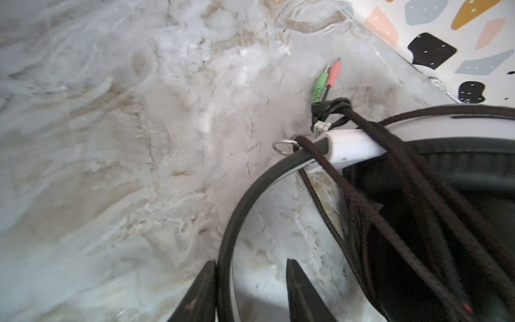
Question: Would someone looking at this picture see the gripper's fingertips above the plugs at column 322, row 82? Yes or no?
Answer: no

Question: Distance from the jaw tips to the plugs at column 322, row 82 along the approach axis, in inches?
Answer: ~5 in

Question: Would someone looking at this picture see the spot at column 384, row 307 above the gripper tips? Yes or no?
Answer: no

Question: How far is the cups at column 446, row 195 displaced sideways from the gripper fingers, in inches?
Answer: right 3 in

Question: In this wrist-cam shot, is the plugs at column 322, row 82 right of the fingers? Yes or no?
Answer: yes

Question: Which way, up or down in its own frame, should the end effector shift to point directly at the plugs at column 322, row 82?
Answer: up

